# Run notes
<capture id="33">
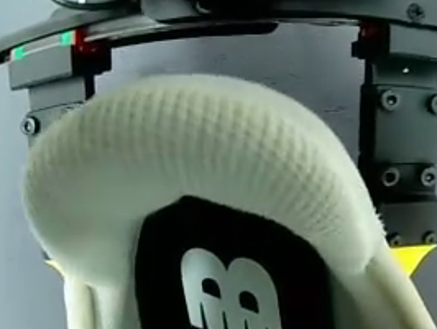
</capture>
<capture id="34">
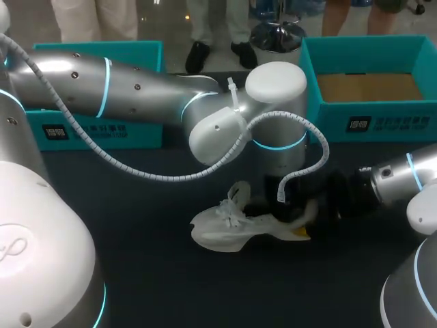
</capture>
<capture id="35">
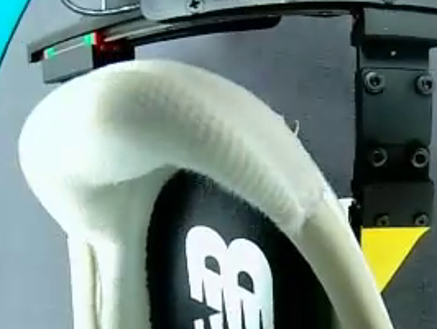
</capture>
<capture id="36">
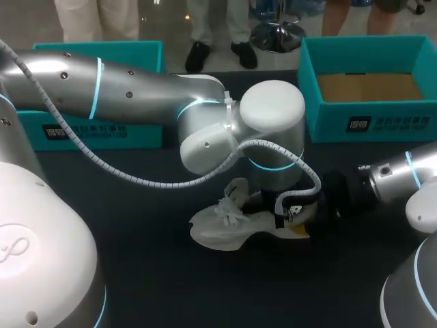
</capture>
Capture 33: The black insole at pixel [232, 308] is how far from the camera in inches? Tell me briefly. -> The black insole at pixel [232, 308] sits about 3.9 inches away.
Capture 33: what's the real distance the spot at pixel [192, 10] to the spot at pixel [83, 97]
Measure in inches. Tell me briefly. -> Approximately 1.6 inches.
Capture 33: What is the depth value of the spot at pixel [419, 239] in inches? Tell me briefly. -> Around 3.2 inches.
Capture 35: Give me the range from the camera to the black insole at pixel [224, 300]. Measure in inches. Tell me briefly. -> About 4.2 inches.
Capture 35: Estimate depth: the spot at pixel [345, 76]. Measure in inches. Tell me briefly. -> Close to 6.6 inches.
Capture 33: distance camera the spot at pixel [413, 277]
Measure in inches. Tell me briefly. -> 5.1 inches or so.
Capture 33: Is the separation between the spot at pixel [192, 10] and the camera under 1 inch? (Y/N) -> N.
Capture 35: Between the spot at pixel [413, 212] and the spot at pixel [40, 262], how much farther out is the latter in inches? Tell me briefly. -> The spot at pixel [40, 262] is 4.2 inches farther back.
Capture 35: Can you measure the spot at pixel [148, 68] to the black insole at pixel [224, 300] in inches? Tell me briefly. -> Roughly 3.2 inches in a straight line.
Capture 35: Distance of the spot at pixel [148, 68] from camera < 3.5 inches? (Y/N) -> Y.
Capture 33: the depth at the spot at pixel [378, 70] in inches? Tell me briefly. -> About 3.1 inches.
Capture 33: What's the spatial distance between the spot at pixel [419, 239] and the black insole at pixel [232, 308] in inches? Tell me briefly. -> Somewhere around 2.3 inches.
